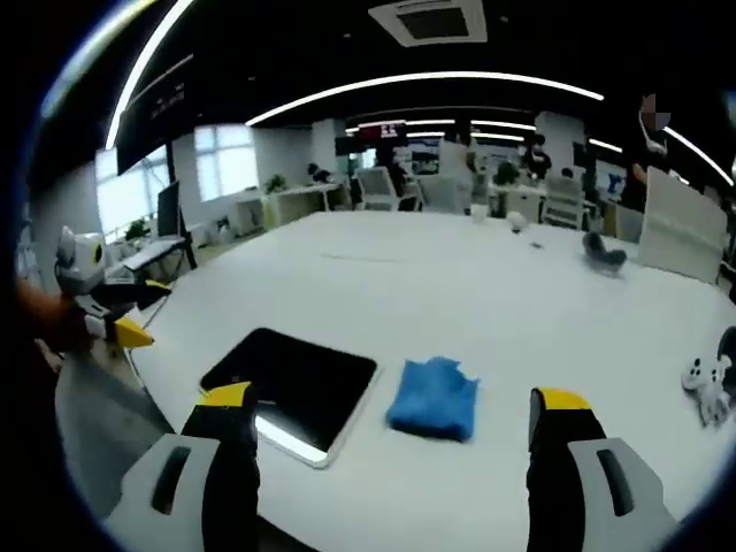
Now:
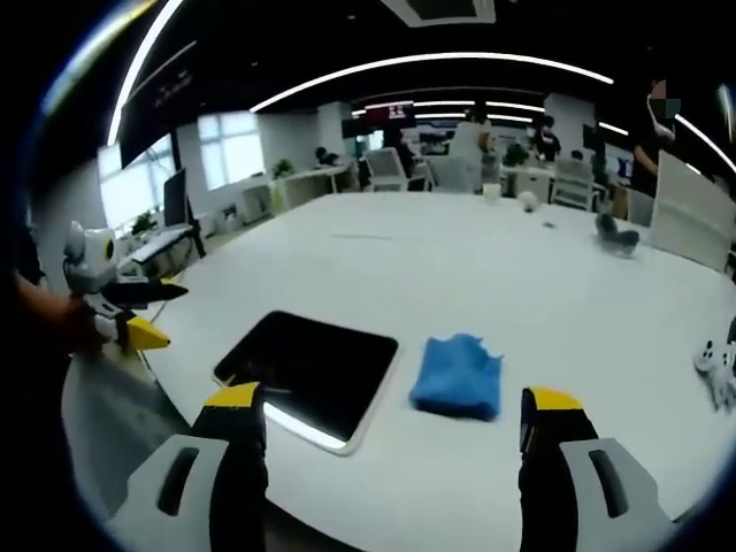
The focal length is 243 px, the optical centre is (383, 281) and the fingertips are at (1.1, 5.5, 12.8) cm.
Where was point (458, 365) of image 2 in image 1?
[434, 387]
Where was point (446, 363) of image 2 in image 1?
[423, 386]
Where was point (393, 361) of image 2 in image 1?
[372, 381]
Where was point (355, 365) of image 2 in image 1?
[335, 382]
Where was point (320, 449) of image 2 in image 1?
[297, 460]
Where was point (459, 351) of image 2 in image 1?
[436, 374]
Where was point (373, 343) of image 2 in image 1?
[352, 363]
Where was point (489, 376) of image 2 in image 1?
[465, 399]
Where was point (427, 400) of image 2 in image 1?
[402, 420]
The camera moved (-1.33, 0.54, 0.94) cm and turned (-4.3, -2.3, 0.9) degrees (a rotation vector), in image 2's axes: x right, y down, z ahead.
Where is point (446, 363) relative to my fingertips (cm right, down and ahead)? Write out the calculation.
Same point in image 1: (423, 386)
Lens distortion: too large to triangulate
Estimated depth ≈ 24.4 cm
Right of the camera ≈ 6.8 cm
Down from the camera ≈ 8.9 cm
From the fingertips = (right, down, depth) - fingertips = (6.8, 8.9, 24.4) - (1.1, 5.5, 12.8) = (5.7, 3.4, 11.6) cm
Between the fingers? no
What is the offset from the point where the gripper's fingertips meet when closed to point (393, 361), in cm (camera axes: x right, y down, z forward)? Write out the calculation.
Same point in image 1: (372, 381)
Lens distortion: too large to triangulate
Estimated depth ≈ 27.4 cm
Right of the camera ≈ 1.3 cm
Down from the camera ≈ 9.5 cm
From the fingertips = (right, down, depth) - fingertips = (1.3, 9.5, 27.4) - (1.1, 5.5, 12.8) = (0.2, 4.0, 14.6) cm
Between the fingers? no
